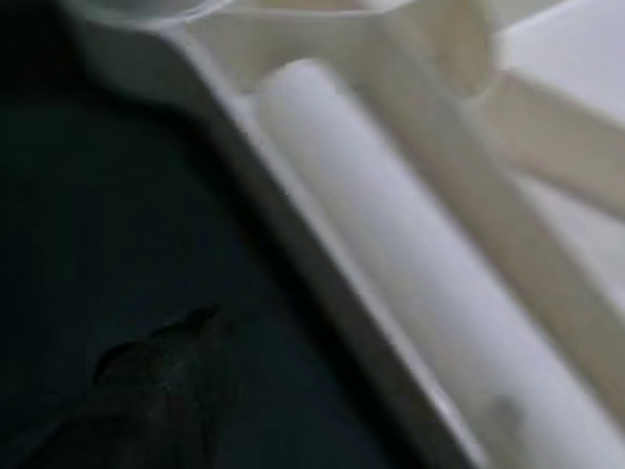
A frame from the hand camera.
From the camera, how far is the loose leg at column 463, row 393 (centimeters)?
It's roughly 15.6 centimeters from the lens.
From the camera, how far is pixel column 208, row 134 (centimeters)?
It's roughly 20.1 centimeters from the lens.
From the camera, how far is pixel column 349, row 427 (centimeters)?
It's roughly 17.0 centimeters from the lens.
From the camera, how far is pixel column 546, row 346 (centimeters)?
It's roughly 16.4 centimeters from the lens.
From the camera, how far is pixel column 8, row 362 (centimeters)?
It's roughly 17.3 centimeters from the lens.
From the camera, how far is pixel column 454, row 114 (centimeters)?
It's roughly 18.8 centimeters from the lens.
